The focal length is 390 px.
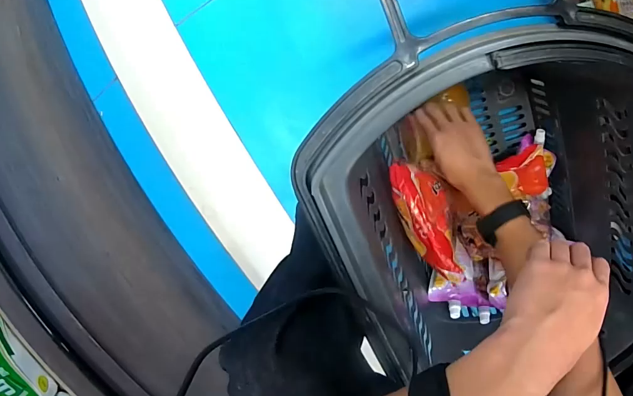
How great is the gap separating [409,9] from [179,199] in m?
0.580

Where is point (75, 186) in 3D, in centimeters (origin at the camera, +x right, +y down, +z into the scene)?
(-44.3, -1.5, 60.1)

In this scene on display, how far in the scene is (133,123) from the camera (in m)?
0.730

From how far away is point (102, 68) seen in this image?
69.2 centimetres

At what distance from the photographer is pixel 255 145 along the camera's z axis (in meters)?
0.705

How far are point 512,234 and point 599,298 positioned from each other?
187 mm

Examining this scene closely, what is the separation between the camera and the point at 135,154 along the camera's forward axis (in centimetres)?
74.7

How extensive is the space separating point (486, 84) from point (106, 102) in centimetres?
74.4

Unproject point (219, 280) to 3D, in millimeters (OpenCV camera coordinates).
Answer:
(-214, 179, 811)

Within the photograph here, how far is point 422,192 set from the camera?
0.461 m

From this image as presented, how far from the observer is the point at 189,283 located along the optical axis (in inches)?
31.15

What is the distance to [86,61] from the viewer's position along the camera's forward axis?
687mm

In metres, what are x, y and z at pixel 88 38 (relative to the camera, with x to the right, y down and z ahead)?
(-0.506, -0.328, 0.673)

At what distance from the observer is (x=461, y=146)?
1.552 feet

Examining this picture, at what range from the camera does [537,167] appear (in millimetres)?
504

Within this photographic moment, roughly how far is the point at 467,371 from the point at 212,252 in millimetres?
677
